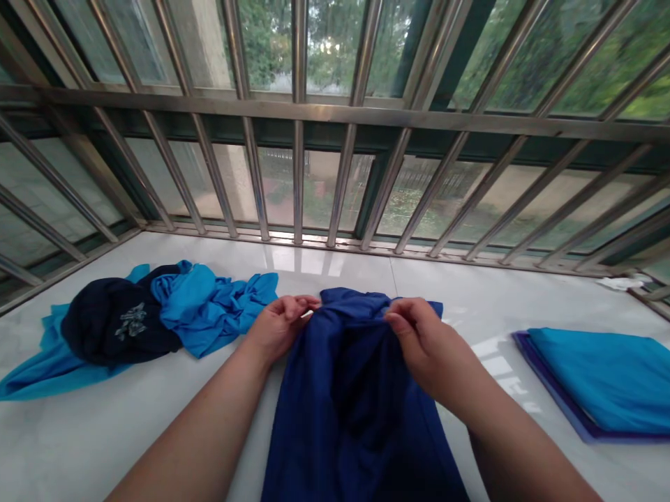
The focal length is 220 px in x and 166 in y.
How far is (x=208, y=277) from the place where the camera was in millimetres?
432

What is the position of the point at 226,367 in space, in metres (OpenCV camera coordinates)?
(-0.155, 0.220, 0.306)

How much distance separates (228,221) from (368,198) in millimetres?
404

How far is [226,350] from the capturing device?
0.380 m

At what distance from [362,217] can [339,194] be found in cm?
16.9

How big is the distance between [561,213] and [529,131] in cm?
30.3

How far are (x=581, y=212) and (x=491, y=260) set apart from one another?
0.287 meters

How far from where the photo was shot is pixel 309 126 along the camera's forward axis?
0.432 metres

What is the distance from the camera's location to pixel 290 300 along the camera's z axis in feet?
1.156

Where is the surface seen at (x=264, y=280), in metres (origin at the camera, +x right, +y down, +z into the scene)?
(-0.169, 0.093, 0.506)

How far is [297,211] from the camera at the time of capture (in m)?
0.555

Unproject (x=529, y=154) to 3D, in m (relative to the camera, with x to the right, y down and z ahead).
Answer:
(0.408, -0.271, 0.479)

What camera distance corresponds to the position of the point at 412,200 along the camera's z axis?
480.9 cm

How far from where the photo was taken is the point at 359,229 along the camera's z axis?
2.255 ft

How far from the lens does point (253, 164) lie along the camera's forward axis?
1.489 ft

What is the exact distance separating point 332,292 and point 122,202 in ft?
2.212

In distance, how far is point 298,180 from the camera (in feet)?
1.573

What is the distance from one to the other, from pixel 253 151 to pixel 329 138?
16.7 centimetres
